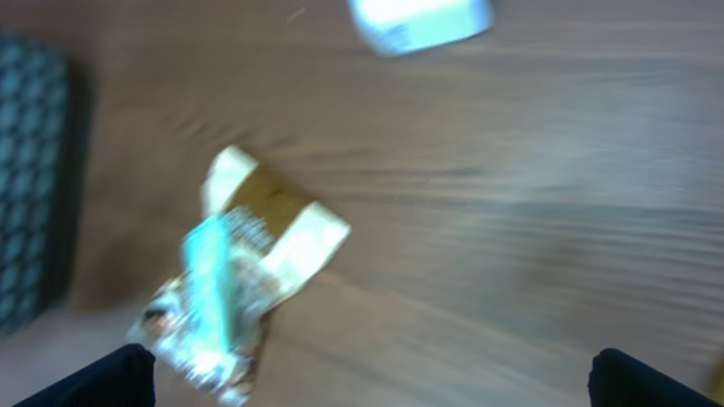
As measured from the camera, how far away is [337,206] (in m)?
0.406

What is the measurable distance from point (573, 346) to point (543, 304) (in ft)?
0.119

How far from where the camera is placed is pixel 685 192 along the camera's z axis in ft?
0.931

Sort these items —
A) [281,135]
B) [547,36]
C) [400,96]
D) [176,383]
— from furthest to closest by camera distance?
[176,383] > [281,135] > [400,96] > [547,36]

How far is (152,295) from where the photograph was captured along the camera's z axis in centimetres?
51.3

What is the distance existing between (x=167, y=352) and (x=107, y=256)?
0.490 ft

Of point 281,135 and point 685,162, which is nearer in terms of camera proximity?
point 685,162

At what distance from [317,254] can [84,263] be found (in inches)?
14.36

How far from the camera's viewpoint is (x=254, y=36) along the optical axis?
1.497ft

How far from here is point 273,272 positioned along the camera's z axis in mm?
393

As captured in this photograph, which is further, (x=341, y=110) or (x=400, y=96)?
(x=341, y=110)

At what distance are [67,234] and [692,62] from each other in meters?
0.676

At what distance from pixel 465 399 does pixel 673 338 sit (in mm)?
159

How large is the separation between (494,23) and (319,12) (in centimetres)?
17.0

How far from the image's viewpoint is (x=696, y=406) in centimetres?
6.4

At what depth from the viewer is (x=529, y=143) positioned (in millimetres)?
331

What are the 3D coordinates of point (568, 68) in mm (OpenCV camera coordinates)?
(156, -102, 320)

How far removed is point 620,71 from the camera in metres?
0.304

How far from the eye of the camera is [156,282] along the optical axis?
0.511 metres

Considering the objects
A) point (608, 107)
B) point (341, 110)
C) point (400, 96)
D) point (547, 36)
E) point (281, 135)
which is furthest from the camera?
point (281, 135)

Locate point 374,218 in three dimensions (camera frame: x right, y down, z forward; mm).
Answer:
(12, 13, 388)

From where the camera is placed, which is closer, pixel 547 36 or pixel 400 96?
pixel 547 36

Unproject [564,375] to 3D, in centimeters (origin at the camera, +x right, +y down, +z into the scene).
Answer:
(15.2, 12.9, 31.4)
